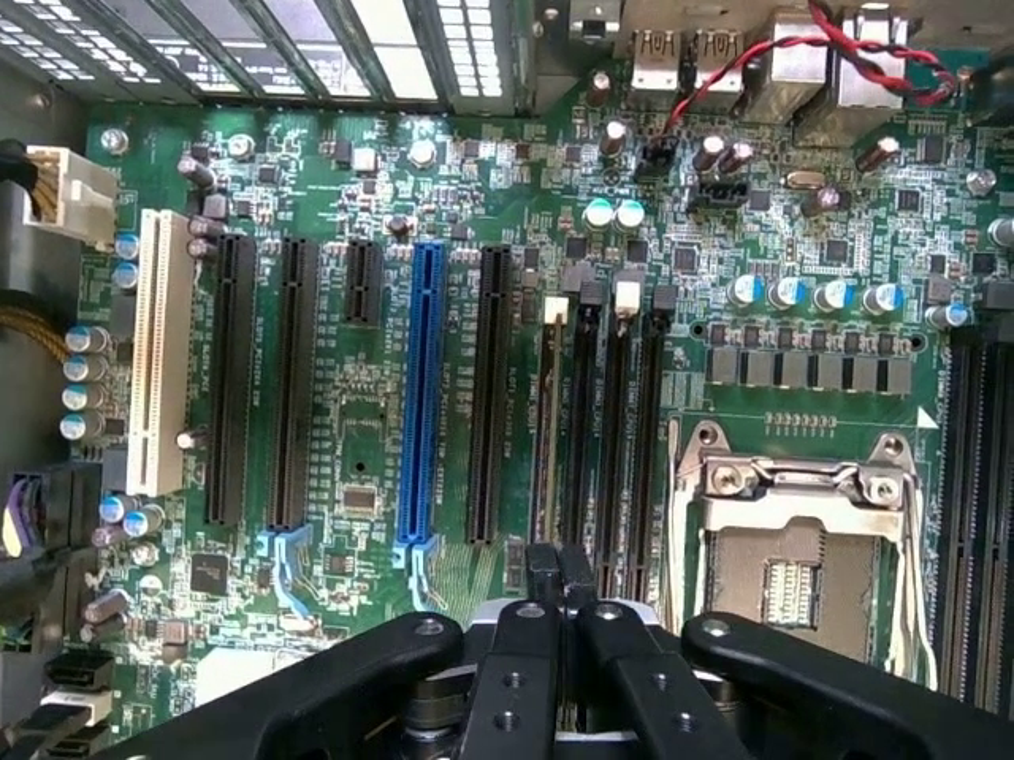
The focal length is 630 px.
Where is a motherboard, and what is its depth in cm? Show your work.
Pixel: (446, 344)
Edge pixels: (65, 422), (951, 389)
Size in pixels = sqrt((951 - 65)^2 + (422 - 389)^2) = 887 px
Physical size ≈ 27.2 cm
Distance = focal length * physical size / size in pixels = 630 * 27.2 / 887 = 19.3 cm
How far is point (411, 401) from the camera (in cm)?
18.7
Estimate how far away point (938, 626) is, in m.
0.19
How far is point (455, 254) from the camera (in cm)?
19.5
